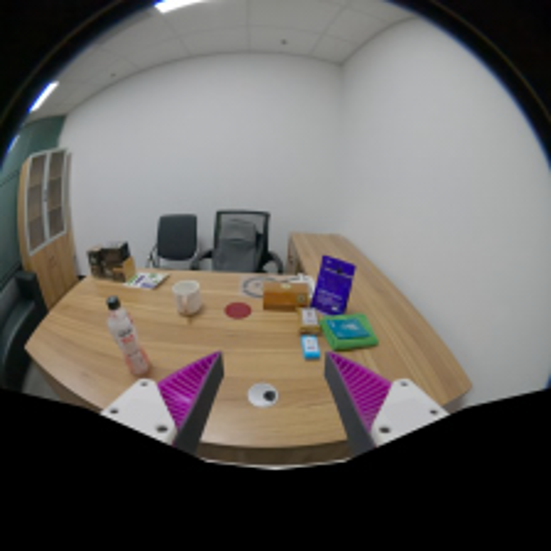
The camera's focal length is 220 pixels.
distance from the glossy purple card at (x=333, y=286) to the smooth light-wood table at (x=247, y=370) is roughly 0.39 m
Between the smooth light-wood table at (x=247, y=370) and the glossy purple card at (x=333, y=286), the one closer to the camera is the smooth light-wood table.
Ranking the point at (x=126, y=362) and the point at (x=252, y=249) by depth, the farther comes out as the point at (x=252, y=249).
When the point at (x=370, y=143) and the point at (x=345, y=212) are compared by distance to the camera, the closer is the point at (x=370, y=143).
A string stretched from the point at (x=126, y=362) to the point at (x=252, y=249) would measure 1.18 m.
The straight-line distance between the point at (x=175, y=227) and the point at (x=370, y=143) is 1.64 m.
